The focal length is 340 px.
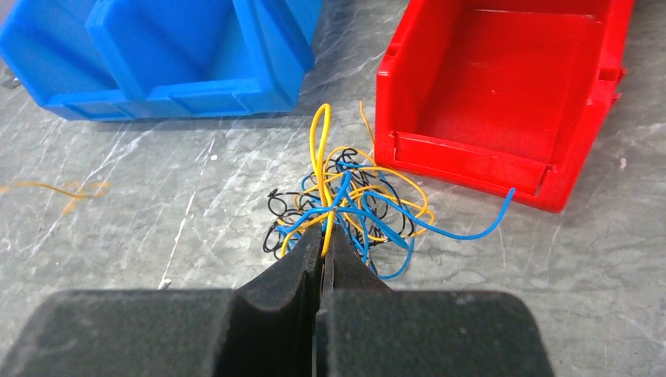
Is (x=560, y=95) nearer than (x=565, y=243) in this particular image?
No

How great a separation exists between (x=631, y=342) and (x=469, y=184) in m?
0.122

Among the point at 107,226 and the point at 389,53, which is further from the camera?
the point at 107,226

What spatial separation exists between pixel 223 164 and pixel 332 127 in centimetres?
11.4

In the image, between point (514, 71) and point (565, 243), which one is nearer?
point (565, 243)

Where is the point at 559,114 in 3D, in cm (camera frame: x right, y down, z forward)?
(15.6, -5.1, 23.9)

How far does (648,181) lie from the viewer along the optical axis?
0.210 m

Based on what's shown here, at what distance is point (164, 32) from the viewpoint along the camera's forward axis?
1.085 ft

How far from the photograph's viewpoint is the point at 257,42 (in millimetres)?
244

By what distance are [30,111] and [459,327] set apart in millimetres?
657

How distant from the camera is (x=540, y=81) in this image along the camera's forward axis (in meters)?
0.253

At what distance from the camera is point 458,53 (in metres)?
0.284

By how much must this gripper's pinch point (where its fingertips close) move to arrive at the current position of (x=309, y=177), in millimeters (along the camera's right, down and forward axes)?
(-19, -27, 141)

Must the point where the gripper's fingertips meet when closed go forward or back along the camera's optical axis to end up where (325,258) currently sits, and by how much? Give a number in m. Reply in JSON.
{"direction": "back", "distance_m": 0.047}

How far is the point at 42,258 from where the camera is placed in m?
0.370

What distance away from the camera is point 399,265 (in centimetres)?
24.2

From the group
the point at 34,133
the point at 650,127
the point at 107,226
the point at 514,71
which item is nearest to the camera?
the point at 650,127

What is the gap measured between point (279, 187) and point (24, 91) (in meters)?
0.496

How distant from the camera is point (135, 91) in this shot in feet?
1.031

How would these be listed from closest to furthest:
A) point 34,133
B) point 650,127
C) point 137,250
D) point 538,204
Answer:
point 538,204 < point 650,127 < point 137,250 < point 34,133

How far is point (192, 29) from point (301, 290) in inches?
14.78

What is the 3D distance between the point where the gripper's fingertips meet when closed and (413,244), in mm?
114

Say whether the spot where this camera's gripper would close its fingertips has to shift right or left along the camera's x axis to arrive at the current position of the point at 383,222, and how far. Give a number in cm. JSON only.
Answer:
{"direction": "right", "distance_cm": 3.6}

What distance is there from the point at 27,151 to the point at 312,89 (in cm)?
41.7

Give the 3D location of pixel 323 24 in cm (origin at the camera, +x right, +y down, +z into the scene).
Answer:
(-1.6, -16.8, 35.2)

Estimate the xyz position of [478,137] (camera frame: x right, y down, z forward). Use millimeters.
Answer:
(104, -37, 254)

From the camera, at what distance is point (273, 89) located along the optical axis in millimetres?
266
